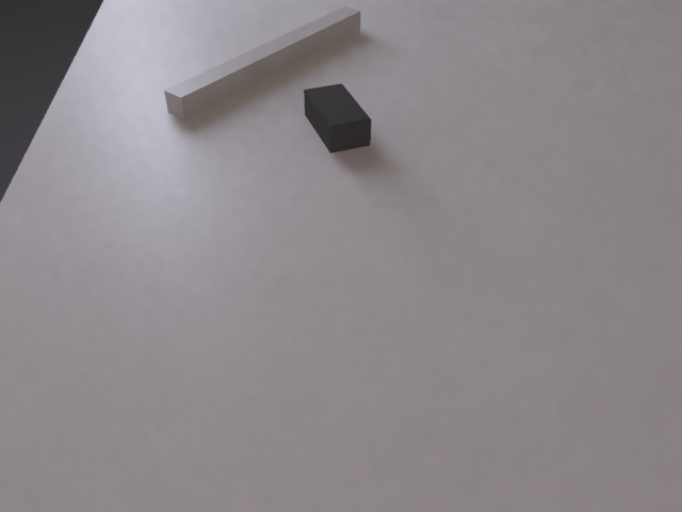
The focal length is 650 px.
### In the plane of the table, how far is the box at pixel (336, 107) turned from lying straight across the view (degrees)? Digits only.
70

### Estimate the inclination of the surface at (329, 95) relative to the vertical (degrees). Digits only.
90

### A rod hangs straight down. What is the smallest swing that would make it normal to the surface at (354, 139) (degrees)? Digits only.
90

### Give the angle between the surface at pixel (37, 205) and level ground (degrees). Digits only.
0

